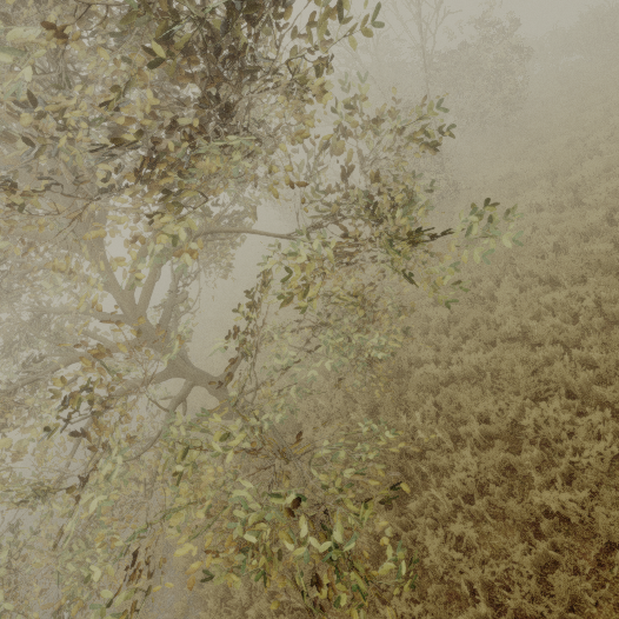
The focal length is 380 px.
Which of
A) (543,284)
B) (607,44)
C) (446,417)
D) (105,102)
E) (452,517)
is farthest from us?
(607,44)

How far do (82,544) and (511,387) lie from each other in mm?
7178

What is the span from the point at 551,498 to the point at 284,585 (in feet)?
12.4

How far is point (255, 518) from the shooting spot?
157 inches

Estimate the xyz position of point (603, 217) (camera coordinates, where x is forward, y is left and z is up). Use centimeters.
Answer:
(949, -717, 230)

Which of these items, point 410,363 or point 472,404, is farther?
point 410,363

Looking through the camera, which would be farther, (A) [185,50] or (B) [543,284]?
(B) [543,284]

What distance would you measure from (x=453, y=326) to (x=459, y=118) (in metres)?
11.6

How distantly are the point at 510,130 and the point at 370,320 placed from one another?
13409 mm

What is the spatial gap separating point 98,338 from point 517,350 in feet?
25.6

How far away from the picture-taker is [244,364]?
13.6 meters

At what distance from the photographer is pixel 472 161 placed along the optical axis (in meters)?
15.8

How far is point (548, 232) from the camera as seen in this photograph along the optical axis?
10.6m

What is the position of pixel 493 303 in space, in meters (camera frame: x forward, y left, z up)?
(9.11, -4.32, 0.18)

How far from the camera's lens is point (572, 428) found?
6173 millimetres

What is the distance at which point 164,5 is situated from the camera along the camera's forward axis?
2548 mm

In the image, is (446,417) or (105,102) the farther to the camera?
(446,417)

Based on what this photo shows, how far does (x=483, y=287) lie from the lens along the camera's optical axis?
9732mm

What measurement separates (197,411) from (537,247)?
11.6 m

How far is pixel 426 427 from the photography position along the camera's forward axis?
7.22 metres

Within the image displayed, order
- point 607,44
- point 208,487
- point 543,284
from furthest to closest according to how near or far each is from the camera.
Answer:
point 607,44
point 543,284
point 208,487

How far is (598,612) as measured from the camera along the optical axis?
4817 millimetres

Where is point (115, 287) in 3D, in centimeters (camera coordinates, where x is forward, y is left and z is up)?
(682, 361, 42)
